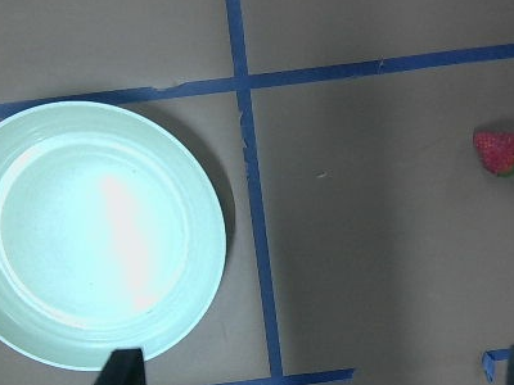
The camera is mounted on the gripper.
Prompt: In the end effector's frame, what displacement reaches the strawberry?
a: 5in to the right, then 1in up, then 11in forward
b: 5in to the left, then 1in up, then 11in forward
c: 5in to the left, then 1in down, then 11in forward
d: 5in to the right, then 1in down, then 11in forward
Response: a

